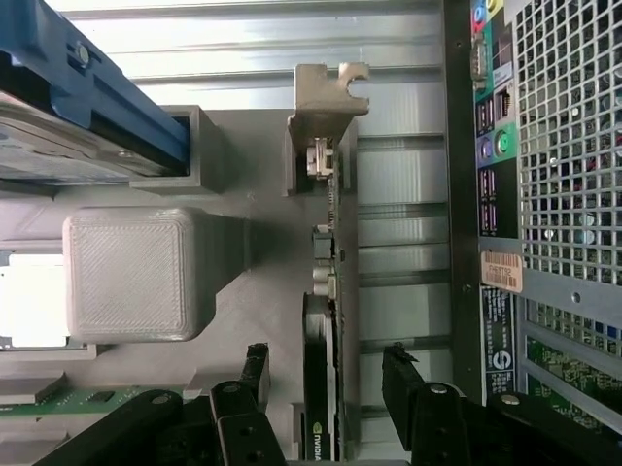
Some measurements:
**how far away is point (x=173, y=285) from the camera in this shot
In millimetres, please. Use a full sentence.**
Point (x=173, y=285) sits 77 millimetres from the camera.

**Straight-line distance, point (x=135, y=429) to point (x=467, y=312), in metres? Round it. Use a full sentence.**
The straight-line distance between point (x=135, y=429) and point (x=467, y=312) is 0.18 metres.

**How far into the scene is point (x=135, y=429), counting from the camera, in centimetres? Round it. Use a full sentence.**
Relative to the camera, point (x=135, y=429) sits at a depth of 8 centimetres.

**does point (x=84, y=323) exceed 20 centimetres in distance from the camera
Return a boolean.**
False

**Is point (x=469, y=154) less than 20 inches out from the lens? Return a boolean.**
True

